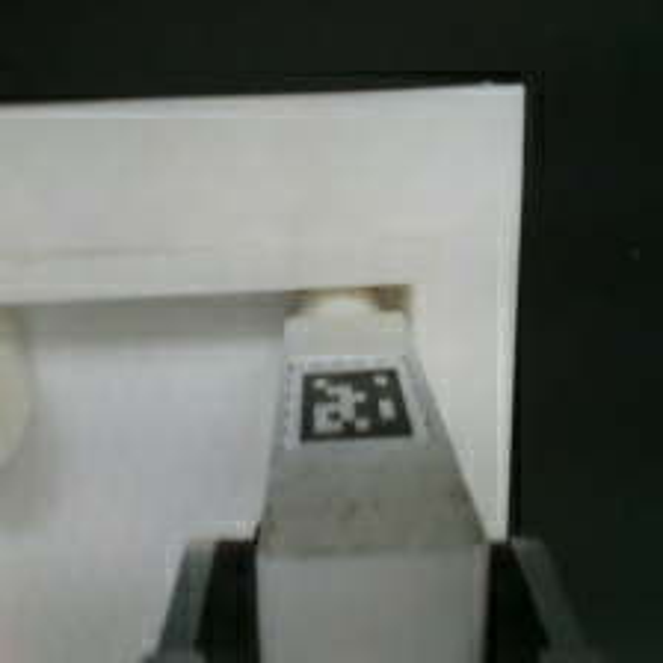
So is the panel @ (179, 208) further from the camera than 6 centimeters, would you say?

Yes

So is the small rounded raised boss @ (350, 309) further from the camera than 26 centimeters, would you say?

No

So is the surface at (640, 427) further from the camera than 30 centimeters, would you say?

No

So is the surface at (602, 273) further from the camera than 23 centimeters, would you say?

No

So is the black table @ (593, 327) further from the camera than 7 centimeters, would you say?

Yes

